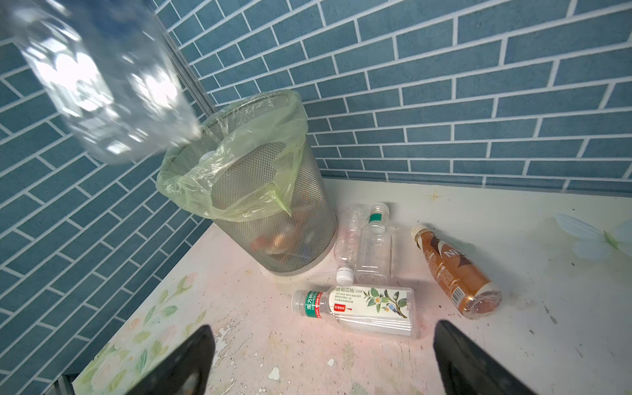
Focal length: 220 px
Q1. is the robot's gripper to the right of the white bottle @ <372, 262>? True or false?
A1. False

Q2. quick one: does the white bottle @ <372, 262> move right or left to get to the brown plastic bottle @ <475, 295>?
A2. Right

Q3. Is the green label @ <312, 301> to the right of the parallel jaws? True or false?
A3. False

